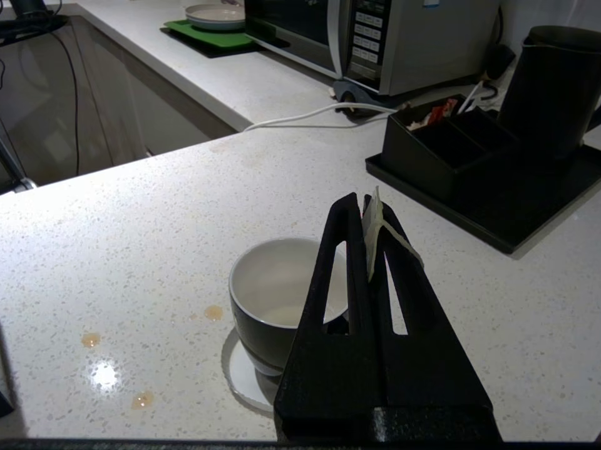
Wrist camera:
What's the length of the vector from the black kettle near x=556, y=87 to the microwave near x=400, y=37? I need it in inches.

My estimate is 11 inches.

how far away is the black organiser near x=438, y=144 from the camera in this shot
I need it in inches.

Looks like 22 inches.

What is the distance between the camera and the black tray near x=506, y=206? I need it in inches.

Somewhere near 21 inches.

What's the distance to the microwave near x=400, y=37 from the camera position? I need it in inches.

I'd estimate 27 inches.

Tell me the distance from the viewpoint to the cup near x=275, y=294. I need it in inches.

About 14 inches from the camera.

